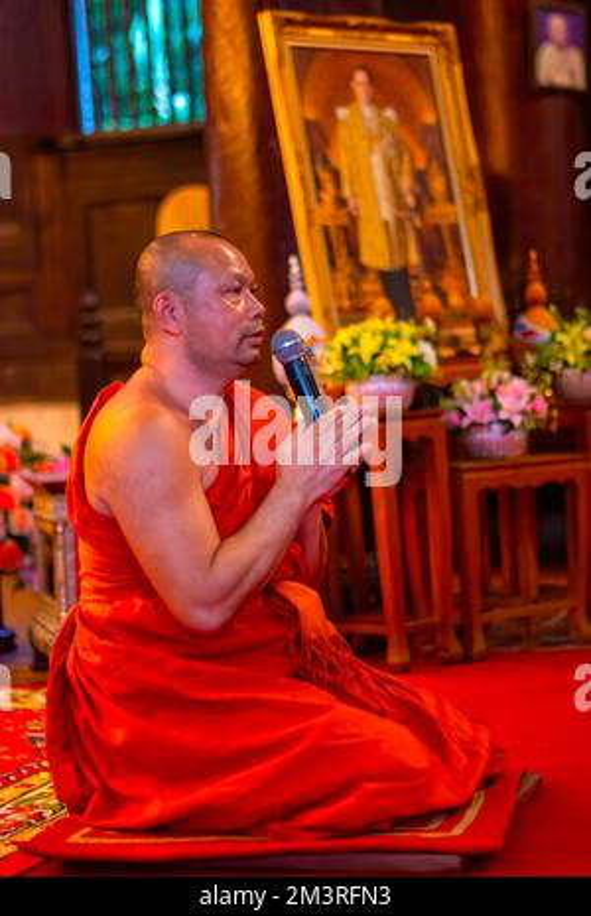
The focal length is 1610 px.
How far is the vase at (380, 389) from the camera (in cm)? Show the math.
Edge pixels: (345, 387), (415, 393)
True size across the line of sight ≈ 20.8 cm
Size in pixels = √((415 - 345)² + (393 - 387)²) = 70 px
Distance = focal length × true size / size in pixels = 1610 × 20.8 / 70 = 478.4 cm
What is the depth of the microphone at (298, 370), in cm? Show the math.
Edge pixels: (279, 329), (320, 417)
True size across the line of sight ≈ 16.5 cm
Size in pixels = √((320 - 279)² + (417 - 329)²) = 97 px
Distance = focal length × true size / size in pixels = 1610 × 16.5 / 97 = 273.9 cm
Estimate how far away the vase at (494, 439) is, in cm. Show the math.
Edge pixels: (461, 440), (528, 440)
True size across the line of sight ≈ 20.5 cm
Size in pixels = 528 - 461 = 67 px
Distance = focal length × true size / size in pixels = 1610 × 20.5 / 67 = 492.6 cm
